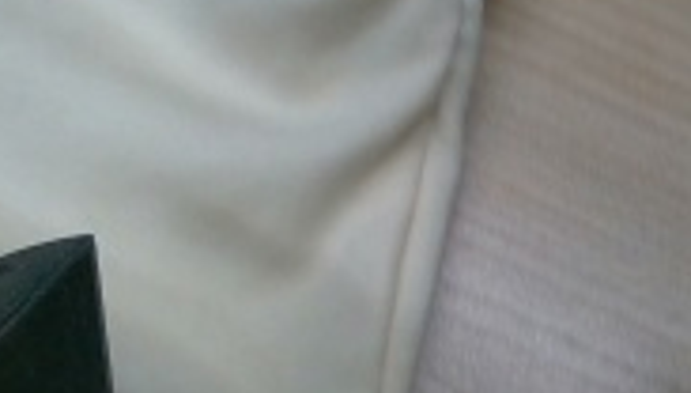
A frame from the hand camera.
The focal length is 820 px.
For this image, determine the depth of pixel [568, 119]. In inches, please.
approx. 5.4 in

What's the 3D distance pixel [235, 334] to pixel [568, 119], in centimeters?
approx. 6.5 cm

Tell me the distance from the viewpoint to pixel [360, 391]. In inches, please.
approx. 4.8 in

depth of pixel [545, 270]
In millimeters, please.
approx. 128 mm

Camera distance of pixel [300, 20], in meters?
approx. 0.146 m

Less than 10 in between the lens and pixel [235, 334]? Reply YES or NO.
YES

